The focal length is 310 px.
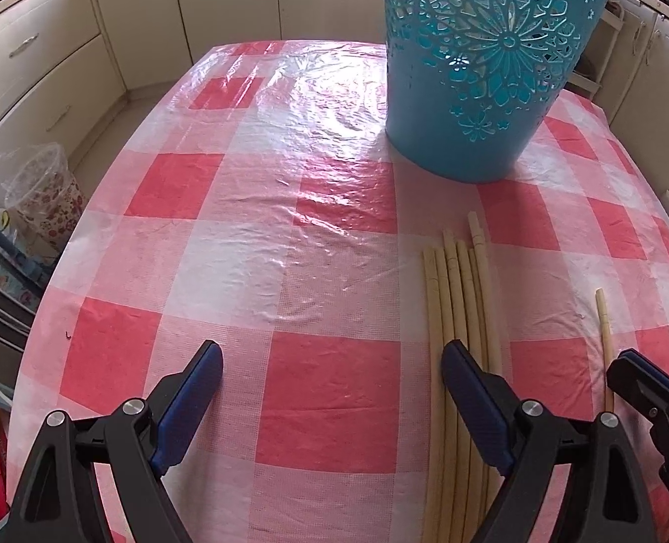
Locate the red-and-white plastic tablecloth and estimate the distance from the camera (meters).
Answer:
[322,245], 0.150 meters

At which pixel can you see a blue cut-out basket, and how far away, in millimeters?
[491, 62], 100 millimeters

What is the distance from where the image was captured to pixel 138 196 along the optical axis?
0.530 feet

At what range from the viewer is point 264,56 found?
0.258 m

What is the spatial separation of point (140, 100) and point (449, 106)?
1.430m

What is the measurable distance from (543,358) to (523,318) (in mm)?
24

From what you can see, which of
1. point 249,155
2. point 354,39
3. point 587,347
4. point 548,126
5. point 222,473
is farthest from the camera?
point 354,39

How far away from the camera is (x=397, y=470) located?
0.327 feet

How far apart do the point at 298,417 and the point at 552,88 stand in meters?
0.197

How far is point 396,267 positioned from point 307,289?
0.044 m

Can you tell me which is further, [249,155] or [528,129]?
[249,155]

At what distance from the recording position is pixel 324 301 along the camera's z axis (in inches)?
5.34

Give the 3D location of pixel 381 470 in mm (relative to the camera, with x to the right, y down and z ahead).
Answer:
(18, 77, 100)

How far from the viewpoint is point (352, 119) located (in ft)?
0.666

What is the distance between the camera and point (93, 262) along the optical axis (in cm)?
13.7

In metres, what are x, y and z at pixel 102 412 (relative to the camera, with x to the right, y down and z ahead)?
(-0.106, 0.066, 0.100)

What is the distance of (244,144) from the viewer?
186mm

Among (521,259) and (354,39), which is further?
(354,39)

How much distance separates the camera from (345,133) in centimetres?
19.5

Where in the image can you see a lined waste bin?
(43, 192)
